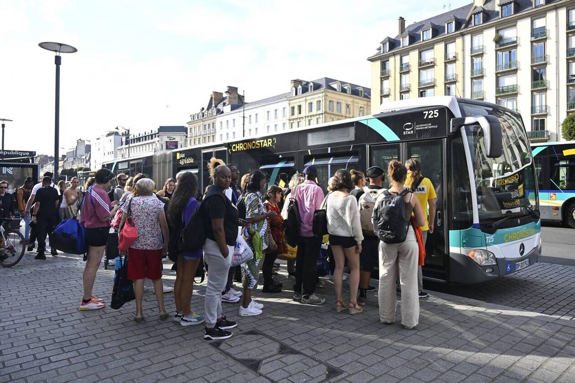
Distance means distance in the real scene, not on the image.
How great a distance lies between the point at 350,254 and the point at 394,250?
0.61 meters

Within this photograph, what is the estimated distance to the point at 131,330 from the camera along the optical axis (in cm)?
484

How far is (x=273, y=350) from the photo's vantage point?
13.8ft

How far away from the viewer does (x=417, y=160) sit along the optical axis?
20.7ft

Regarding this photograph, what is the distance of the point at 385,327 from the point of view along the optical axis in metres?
4.88

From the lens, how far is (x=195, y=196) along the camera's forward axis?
203 inches

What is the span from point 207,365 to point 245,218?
6.81 ft

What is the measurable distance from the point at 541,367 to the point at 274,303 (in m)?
3.23

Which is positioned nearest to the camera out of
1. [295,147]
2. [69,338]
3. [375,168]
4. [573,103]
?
[69,338]

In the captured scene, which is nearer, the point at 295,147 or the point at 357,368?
the point at 357,368

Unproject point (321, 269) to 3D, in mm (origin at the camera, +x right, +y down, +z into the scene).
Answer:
(523, 1211, 6602)

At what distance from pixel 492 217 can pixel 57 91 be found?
11.7 meters

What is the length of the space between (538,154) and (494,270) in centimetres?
1254

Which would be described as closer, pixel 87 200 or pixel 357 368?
pixel 357 368

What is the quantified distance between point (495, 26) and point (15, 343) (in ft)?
187

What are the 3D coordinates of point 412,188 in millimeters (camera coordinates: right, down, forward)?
(1736, -38, 5863)

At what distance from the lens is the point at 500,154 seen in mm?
5535

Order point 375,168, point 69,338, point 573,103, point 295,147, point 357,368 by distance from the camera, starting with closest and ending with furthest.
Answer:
1. point 357,368
2. point 69,338
3. point 375,168
4. point 295,147
5. point 573,103

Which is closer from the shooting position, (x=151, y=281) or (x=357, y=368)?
(x=357, y=368)

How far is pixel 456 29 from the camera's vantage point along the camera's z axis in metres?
53.7

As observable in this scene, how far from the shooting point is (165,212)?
18.6 ft

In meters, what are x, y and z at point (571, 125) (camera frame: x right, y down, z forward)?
(23.56, -5.45, 35.09)

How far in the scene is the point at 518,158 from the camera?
6.54m
